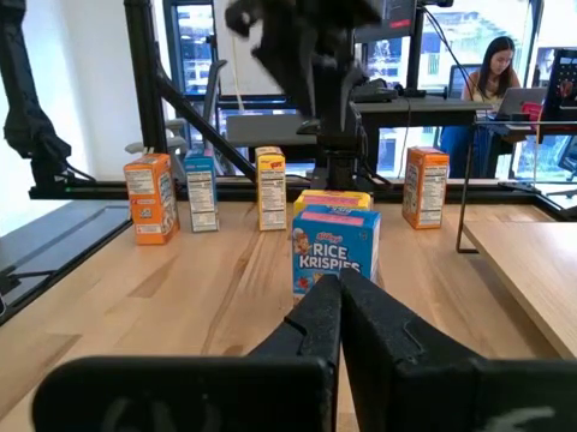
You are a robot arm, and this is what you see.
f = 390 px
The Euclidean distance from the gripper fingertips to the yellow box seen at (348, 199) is 28.7cm.
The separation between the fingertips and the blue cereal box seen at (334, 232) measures 23.0cm.
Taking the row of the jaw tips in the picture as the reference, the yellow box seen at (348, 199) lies above it.
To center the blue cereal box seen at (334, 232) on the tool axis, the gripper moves 1.6cm right and 7.6cm down.
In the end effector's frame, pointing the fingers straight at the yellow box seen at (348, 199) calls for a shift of 3.4cm right and 6.7cm down.
